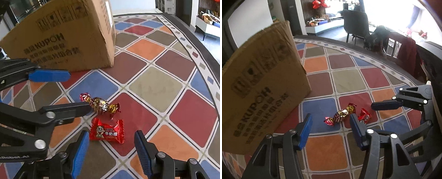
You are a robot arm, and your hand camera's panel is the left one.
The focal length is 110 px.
[INFO] farther-by the colourful checked cloth at 156,85 vs the red milk-candy packet at 107,131: 44 mm
[INFO] farther-by the surface at 184,73 vs the surface at 70,10: 50 mm
[INFO] farther-by the surface at 136,53 vs the large cardboard box at 65,36: 73 mm
